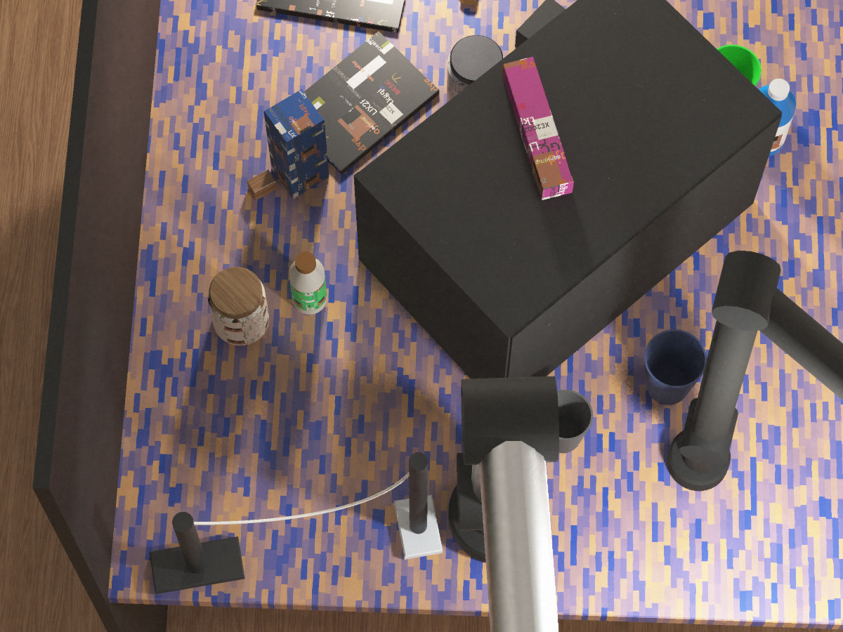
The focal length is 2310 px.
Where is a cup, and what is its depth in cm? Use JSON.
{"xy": [673, 365], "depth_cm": 339.6}
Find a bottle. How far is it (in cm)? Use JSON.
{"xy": [308, 284], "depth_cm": 333.4}
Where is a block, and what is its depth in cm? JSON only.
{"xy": [261, 185], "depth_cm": 347.9}
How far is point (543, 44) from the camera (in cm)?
326.5
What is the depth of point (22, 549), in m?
4.045
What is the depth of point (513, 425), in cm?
284.5
